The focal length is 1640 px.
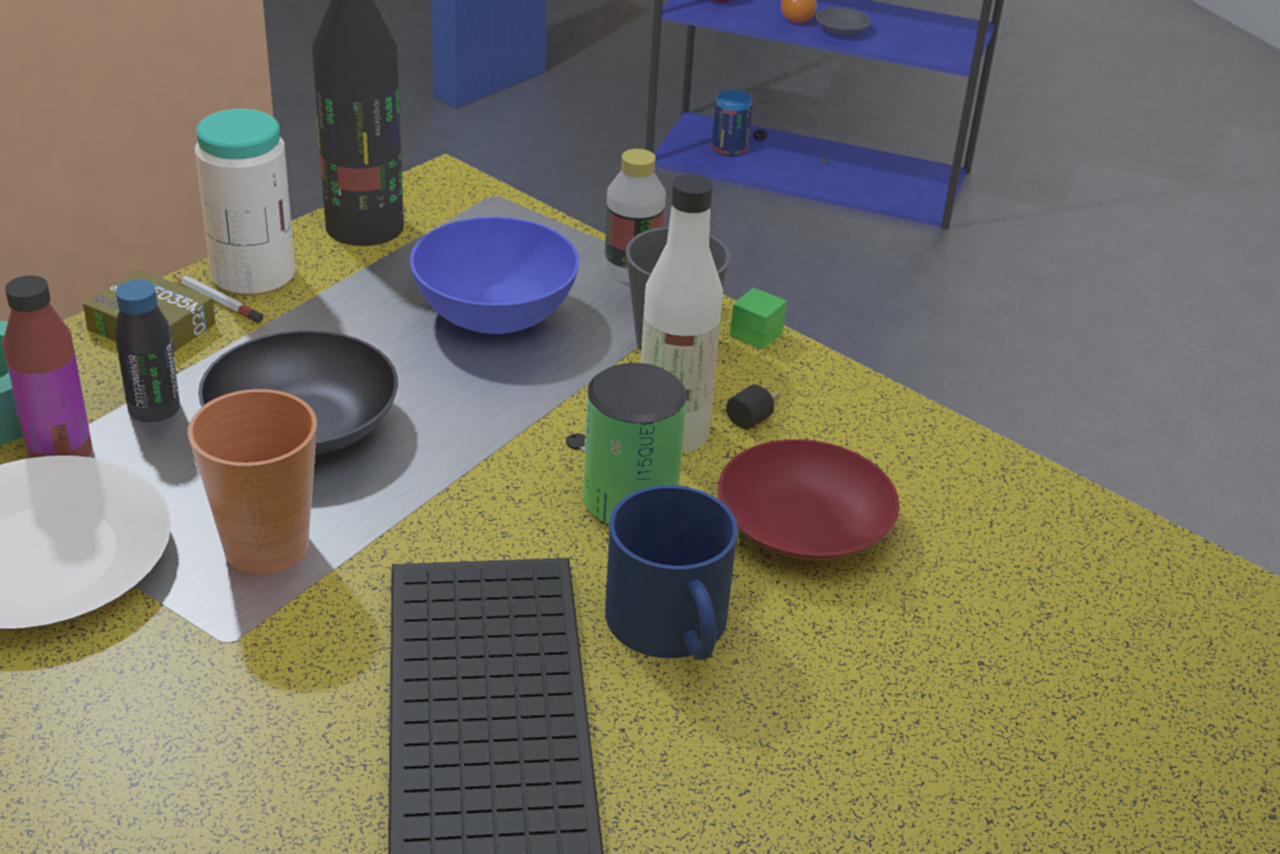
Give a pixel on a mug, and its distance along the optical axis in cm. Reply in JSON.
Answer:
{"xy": [667, 594], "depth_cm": 110.8}

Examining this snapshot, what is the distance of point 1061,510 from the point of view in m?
1.298

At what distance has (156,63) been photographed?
1.772 metres

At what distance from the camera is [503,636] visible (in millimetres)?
1132

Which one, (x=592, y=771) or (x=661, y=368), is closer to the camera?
(x=592, y=771)

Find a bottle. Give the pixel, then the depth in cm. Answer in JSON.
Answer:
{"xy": [631, 208], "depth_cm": 148.5}

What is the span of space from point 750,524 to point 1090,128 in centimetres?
250.0

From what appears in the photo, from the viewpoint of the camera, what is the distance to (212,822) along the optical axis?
101.1 centimetres

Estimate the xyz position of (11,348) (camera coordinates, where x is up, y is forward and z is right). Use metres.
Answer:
(0.058, 1.210, -0.465)

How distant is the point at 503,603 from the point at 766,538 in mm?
216

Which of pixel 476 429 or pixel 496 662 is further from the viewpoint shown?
pixel 476 429

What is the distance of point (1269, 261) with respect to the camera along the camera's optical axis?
3.076m

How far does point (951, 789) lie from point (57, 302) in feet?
3.907

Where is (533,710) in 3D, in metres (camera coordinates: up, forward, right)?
(-0.187, 1.076, -0.070)

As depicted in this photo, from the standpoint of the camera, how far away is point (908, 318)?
285.4 centimetres

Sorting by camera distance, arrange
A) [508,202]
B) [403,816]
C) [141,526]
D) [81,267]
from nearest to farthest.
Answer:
1. [403,816]
2. [141,526]
3. [508,202]
4. [81,267]

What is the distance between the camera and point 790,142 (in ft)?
10.954

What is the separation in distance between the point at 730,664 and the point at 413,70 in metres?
2.631

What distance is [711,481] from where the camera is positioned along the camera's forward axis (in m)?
1.304
